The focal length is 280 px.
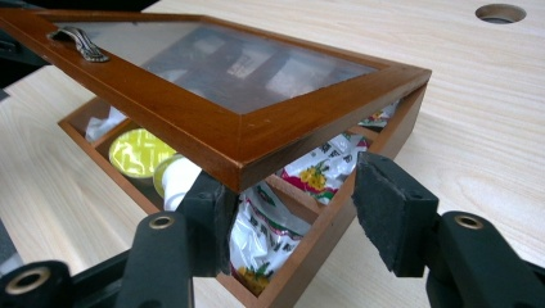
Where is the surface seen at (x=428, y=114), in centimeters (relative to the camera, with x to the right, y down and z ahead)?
(14.3, -3.6, 25.4)

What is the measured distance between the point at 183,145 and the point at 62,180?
27.7 centimetres

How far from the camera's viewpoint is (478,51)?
0.296m

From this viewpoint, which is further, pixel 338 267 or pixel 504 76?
pixel 504 76

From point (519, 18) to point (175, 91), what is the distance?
430 mm

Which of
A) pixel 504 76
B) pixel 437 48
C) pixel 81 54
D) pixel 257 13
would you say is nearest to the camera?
pixel 81 54

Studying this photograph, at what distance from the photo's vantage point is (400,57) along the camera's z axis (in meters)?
0.312

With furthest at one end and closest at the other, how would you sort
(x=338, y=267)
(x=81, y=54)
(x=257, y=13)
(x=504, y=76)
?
1. (x=257, y=13)
2. (x=504, y=76)
3. (x=338, y=267)
4. (x=81, y=54)

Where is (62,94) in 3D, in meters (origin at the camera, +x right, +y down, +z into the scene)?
(-0.296, -0.084, 0.391)

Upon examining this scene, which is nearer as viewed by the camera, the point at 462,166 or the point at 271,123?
the point at 271,123

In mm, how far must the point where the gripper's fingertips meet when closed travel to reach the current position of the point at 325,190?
67

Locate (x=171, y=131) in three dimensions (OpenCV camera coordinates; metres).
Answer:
(-0.030, -0.007, 0.083)

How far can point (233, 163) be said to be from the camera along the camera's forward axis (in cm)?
7.1

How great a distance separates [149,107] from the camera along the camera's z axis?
90mm

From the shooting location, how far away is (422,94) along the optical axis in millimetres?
208

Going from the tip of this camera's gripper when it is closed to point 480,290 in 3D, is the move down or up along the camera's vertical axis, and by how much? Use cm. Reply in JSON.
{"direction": "down", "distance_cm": 1.7}

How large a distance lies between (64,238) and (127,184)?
3.94 inches

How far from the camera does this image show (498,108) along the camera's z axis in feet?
0.804

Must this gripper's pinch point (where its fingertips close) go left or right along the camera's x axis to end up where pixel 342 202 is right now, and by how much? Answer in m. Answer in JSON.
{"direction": "right", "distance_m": 0.030}

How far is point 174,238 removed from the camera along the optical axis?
6.0 centimetres

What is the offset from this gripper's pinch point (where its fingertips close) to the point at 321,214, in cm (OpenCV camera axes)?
(1.8, 2.6, 3.7)

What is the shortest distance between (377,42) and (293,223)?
261 mm

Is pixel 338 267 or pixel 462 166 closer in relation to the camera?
pixel 338 267

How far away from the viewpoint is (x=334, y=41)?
1.162 feet

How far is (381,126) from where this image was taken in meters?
0.190

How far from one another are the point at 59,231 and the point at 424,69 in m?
0.329

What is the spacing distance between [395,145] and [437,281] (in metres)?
0.153
